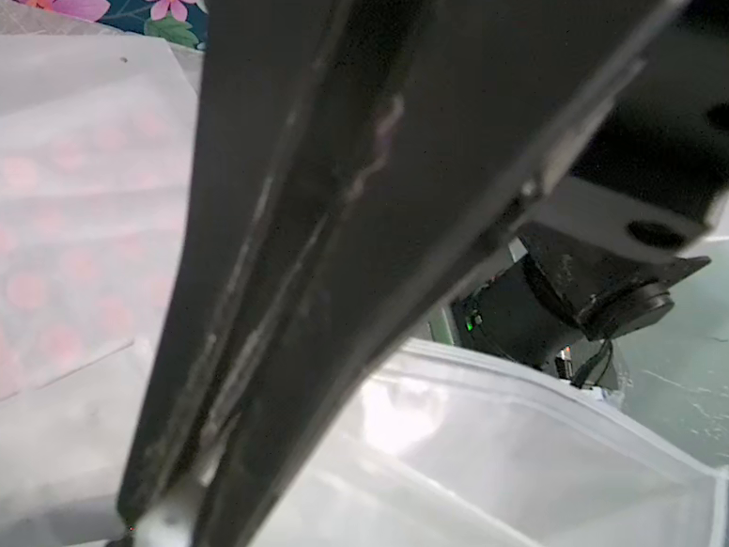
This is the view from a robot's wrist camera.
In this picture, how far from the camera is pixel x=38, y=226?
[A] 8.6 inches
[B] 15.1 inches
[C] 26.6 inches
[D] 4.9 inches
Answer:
B
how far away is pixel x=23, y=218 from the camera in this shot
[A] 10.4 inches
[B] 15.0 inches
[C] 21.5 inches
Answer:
B
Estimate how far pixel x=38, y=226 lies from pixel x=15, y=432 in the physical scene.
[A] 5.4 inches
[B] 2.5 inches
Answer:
A
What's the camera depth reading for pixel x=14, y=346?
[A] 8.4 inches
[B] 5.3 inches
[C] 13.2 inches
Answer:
C
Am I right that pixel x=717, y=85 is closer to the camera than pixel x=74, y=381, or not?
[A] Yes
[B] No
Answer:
A
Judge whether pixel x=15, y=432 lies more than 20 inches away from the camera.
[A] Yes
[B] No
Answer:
B
